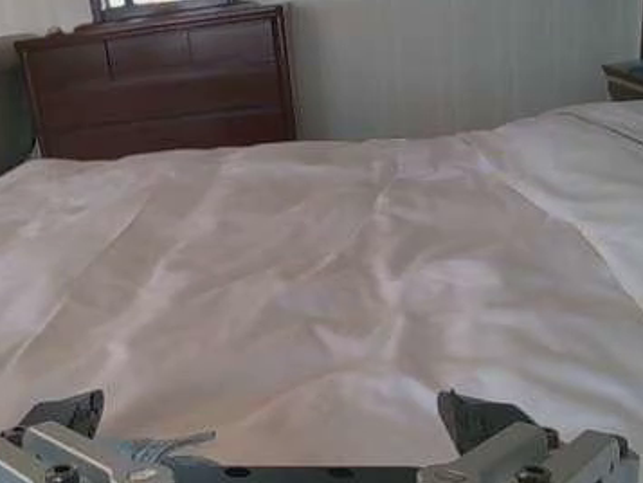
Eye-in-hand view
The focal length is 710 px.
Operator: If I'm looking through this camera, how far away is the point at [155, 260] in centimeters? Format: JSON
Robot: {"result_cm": 93.1}
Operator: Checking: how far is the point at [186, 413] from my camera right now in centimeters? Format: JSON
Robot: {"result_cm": 58.4}
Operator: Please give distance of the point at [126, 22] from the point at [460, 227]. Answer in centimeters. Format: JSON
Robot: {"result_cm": 241.7}
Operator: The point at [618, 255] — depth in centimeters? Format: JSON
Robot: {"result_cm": 75.7}
